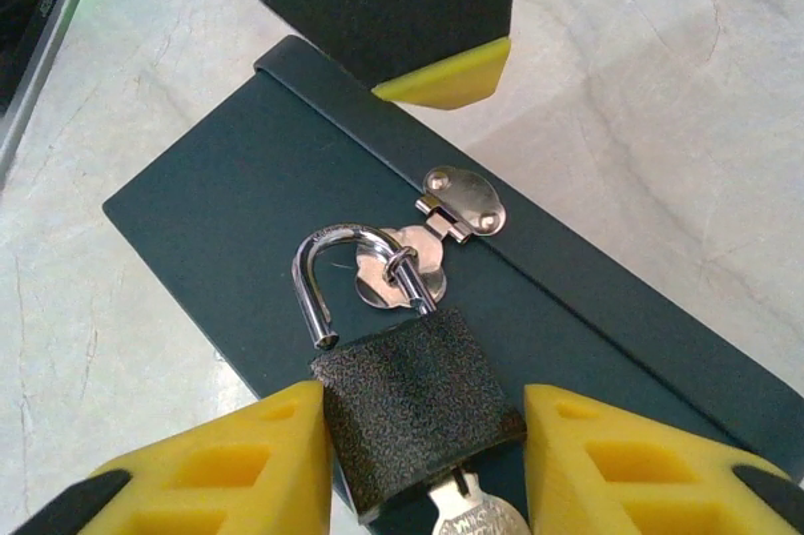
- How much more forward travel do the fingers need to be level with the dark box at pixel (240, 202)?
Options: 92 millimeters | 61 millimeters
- 61 millimeters
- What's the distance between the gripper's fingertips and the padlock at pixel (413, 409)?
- 8 millimeters
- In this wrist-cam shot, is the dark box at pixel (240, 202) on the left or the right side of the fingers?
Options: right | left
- left
